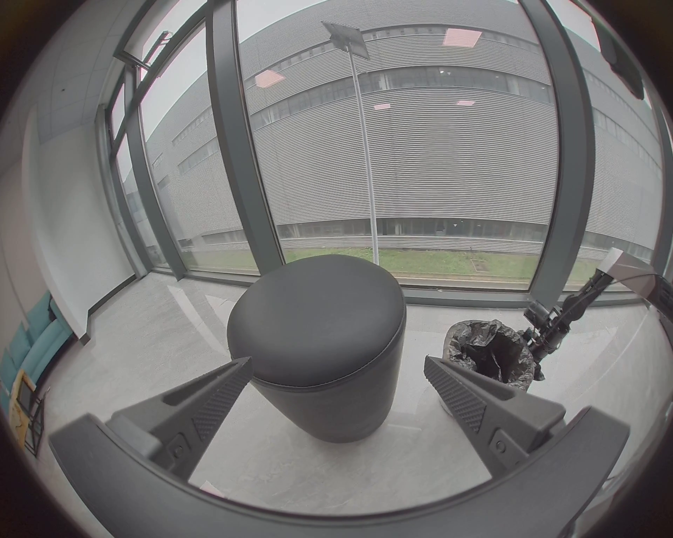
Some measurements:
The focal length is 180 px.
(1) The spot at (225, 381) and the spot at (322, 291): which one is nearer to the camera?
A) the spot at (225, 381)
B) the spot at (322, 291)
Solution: A)
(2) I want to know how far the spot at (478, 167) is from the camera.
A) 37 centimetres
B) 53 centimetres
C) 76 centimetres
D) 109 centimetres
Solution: B)
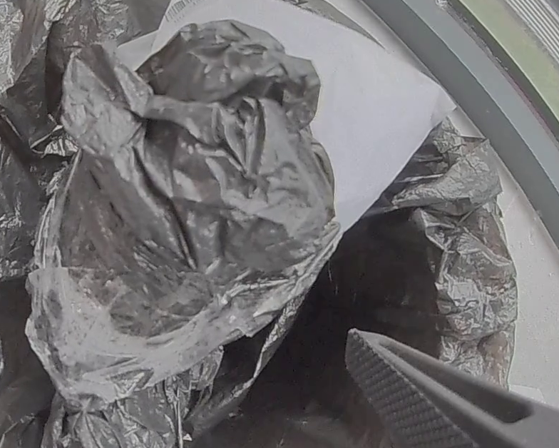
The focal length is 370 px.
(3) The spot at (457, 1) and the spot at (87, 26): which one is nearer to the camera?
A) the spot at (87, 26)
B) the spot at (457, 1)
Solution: A)
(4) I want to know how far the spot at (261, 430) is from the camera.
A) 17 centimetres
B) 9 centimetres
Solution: A)
